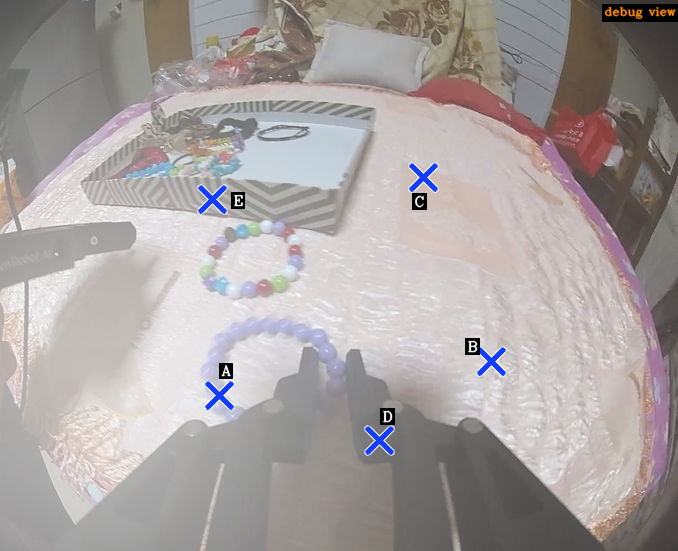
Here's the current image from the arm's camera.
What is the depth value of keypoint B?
Around 5.0 in
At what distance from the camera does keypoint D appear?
Around 2.7 in
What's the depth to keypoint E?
Around 6.9 in
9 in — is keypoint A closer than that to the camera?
Yes
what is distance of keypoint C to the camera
Around 9.4 in
